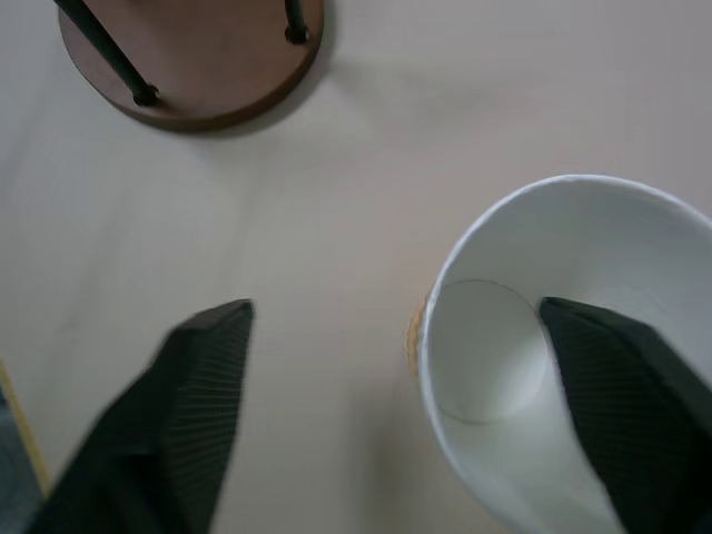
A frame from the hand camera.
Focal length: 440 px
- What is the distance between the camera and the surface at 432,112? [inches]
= 7
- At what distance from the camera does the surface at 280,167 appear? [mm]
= 178
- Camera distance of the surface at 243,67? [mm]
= 173
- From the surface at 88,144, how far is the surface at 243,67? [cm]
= 7
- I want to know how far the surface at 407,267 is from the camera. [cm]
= 17
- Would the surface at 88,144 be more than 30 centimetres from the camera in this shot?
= No
